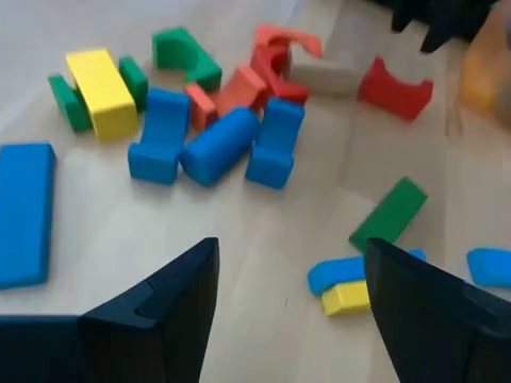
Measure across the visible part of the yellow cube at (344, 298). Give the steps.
Physical size ~ 1.8 cm
Opposite edges: (343, 283), (346, 313)
Apparent size = sqrt((346 - 343)**2 + (313 - 283)**2) = 30 px
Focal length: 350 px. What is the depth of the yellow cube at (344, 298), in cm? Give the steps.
Depth = focal length * physical size / apparent size = 350 * 1.8 / 30 = 21.0 cm
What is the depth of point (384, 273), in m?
0.088
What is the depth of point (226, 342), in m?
0.198
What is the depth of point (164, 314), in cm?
6.0
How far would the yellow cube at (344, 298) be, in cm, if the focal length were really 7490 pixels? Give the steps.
Depth = focal length * physical size / apparent size = 7490 * 1.8 / 30 = 449.4 cm
